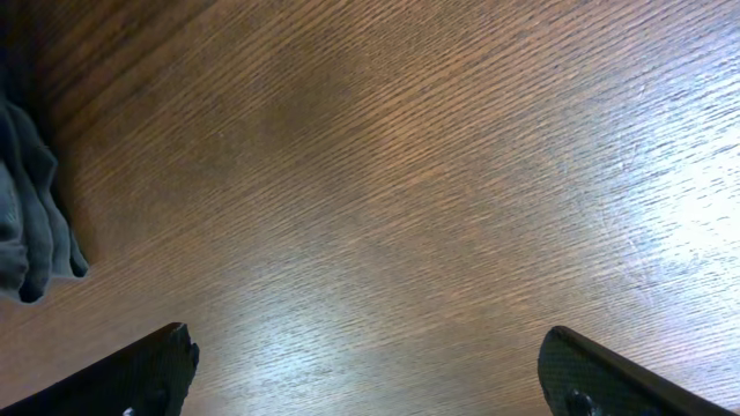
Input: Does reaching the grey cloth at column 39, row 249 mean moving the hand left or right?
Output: left
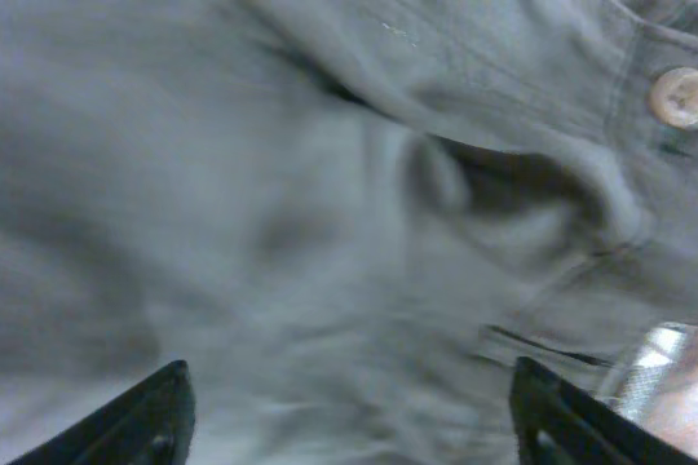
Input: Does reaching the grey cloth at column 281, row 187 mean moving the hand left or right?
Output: left
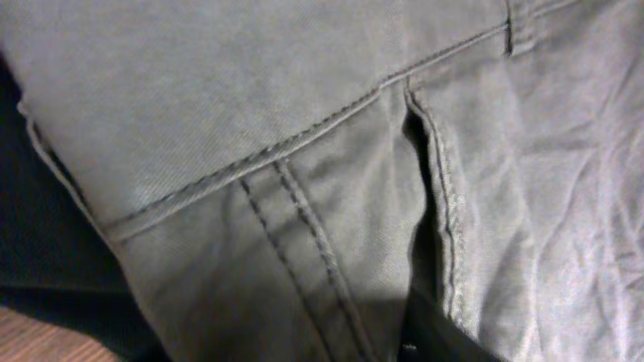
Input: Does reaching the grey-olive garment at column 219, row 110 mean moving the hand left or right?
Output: left
